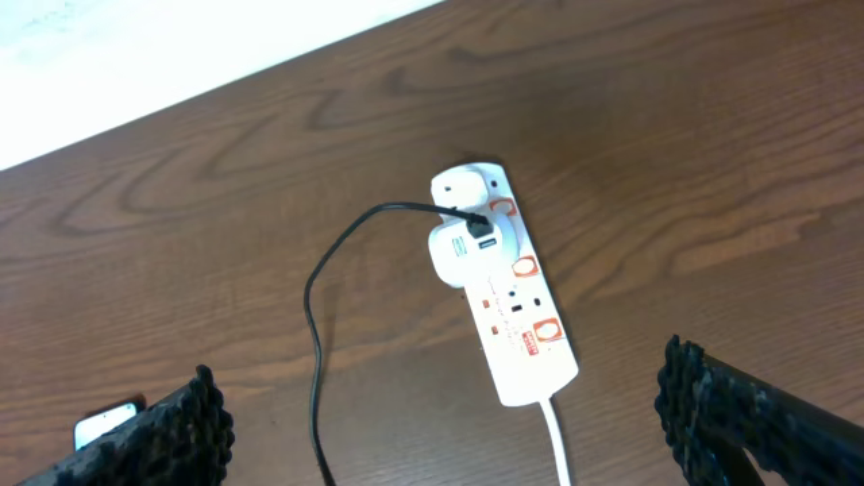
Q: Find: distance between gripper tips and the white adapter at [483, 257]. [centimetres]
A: approx. 24.6 centimeters
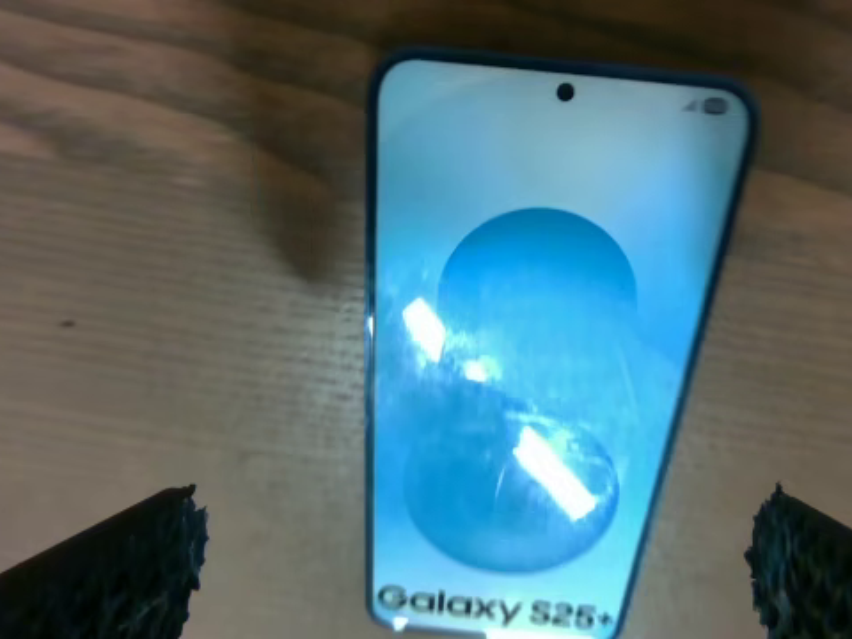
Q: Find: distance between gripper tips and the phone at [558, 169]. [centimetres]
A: approx. 6.7 centimeters
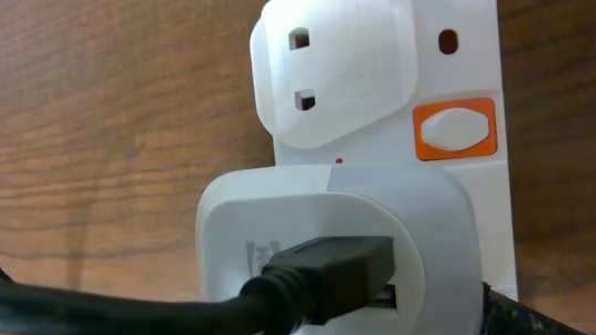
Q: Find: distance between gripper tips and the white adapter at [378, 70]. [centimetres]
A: approx. 7.6 centimeters
